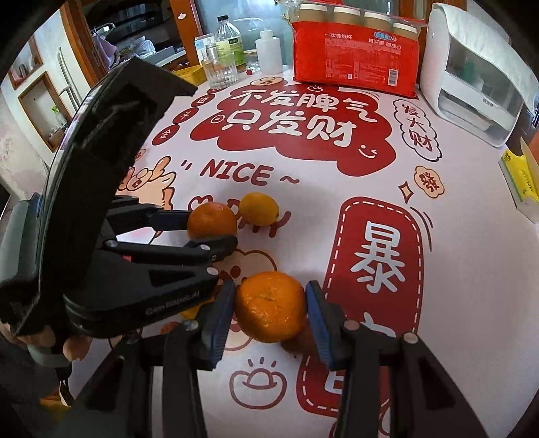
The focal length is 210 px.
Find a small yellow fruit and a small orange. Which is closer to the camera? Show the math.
Small yellow fruit: at (259, 209), depth ≈ 18.0 cm
Small orange: at (270, 300), depth ≈ 10.4 cm
Comparison: 10.4 < 18.0
Closer to the camera: small orange
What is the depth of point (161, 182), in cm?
25.3
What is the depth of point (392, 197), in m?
0.20
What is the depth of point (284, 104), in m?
0.32
